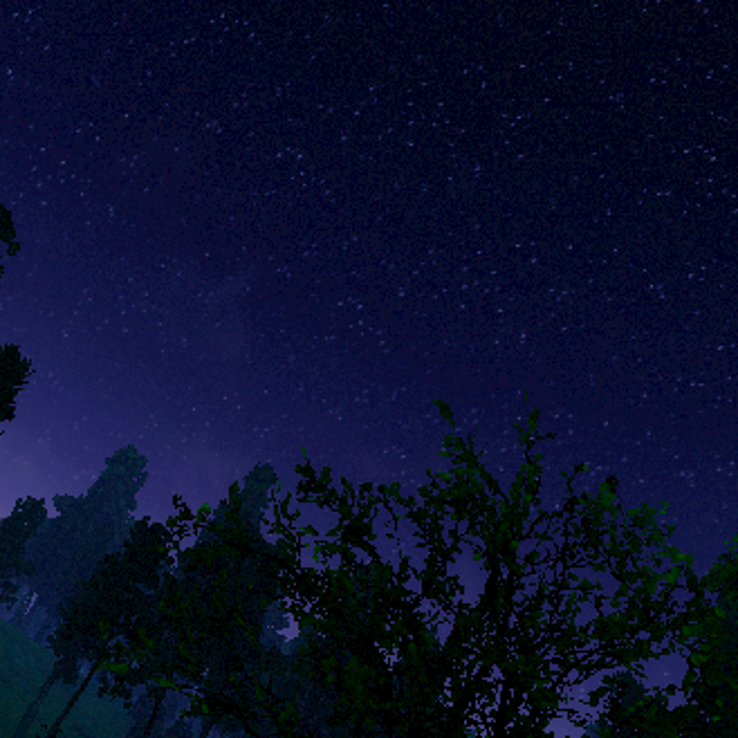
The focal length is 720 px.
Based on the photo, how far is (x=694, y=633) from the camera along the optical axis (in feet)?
34.4

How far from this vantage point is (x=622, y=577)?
1393cm

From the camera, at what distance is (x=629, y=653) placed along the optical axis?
1500 centimetres

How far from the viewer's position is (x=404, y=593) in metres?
15.8
